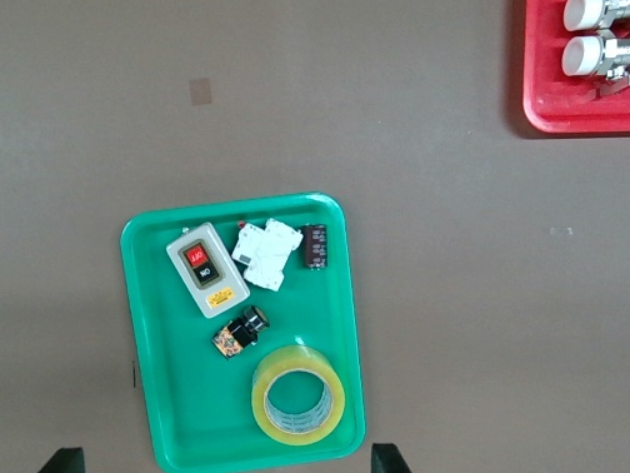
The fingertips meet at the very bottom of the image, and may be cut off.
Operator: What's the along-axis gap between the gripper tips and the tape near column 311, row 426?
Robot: Measured along the approach axis, the fingertips are short of the tape near column 311, row 426 by 412 mm.
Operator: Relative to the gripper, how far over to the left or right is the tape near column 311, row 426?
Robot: Seen from the wrist camera, the tape near column 311, row 426 is offset from the fingertips by 71 mm to the right.
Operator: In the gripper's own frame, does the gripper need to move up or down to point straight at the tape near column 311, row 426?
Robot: In the tool frame, the vertical direction toward the tape near column 311, row 426 is down.
